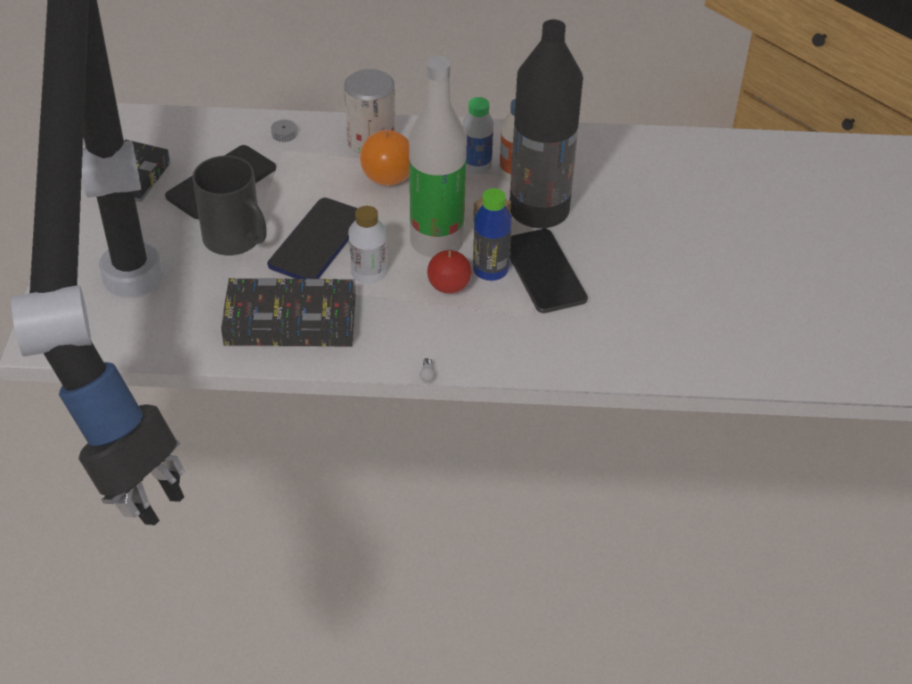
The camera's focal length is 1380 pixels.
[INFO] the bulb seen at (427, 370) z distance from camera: 176 centimeters
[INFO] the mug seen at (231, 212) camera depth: 187 centimeters
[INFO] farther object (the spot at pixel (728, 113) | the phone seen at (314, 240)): The spot at pixel (728, 113)
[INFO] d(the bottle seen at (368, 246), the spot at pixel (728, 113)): 196 centimeters
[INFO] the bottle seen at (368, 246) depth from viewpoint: 184 centimeters
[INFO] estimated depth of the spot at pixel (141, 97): 357 centimeters
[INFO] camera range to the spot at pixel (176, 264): 191 centimeters
